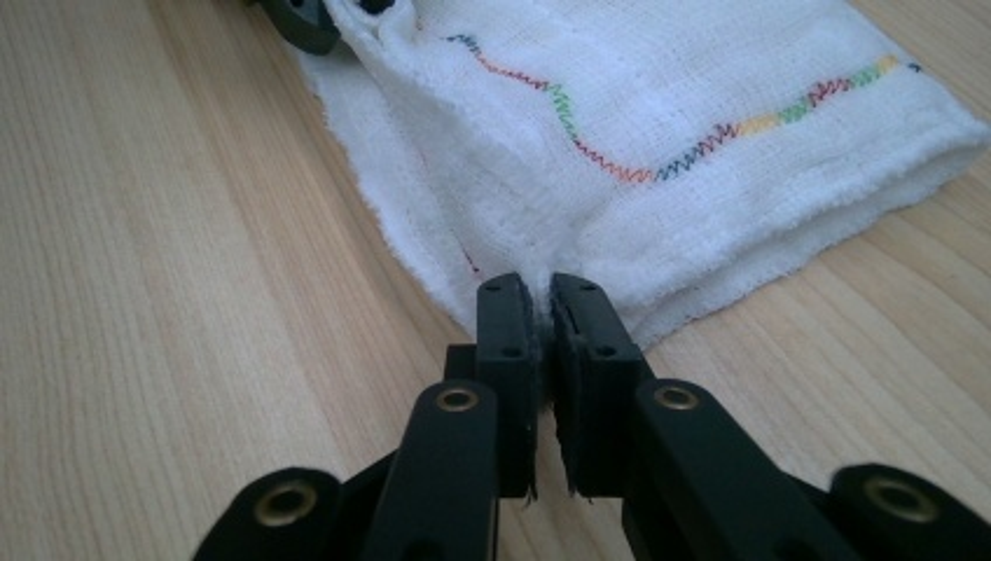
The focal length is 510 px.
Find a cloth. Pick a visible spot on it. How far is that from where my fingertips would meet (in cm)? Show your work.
Where the fingertips would meet: pixel (534, 309), depth ≈ 11.2 cm
Cloth: pixel (648, 146), depth ≈ 12.4 cm
Forward = object depth - fingertip depth = 12.4 - 11.2 = 1.2 cm
Right of the fingertips ≈ 2.9 cm
Down from the fingertips ≈ -3.9 cm
Straight-line distance = sqrt(forward^2 + right^2 + down^2) = sqrt(1.2^2 + 2.9^2 + (-3.9)^2) = 5.0 cm
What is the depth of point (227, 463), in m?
0.110
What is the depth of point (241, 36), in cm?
16.7
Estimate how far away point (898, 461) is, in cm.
11.4
